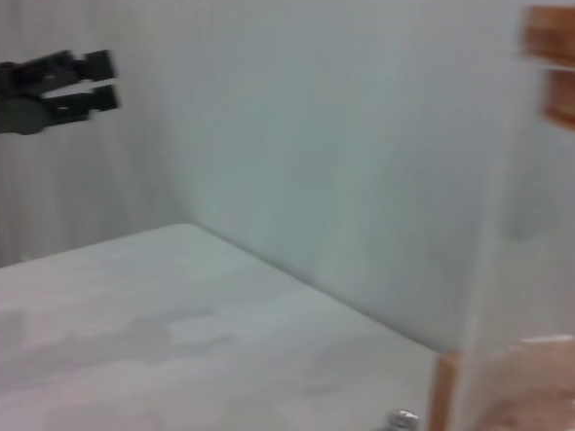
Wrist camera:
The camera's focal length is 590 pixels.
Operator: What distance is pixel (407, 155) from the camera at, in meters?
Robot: 0.536 m
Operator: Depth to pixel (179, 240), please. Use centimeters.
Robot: 81.9 cm
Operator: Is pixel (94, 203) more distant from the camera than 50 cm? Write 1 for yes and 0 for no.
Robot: 1
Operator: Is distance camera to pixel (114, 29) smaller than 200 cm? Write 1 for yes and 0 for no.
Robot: 1
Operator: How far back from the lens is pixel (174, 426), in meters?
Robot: 0.479 m
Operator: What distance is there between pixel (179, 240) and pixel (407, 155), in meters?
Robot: 0.394 m
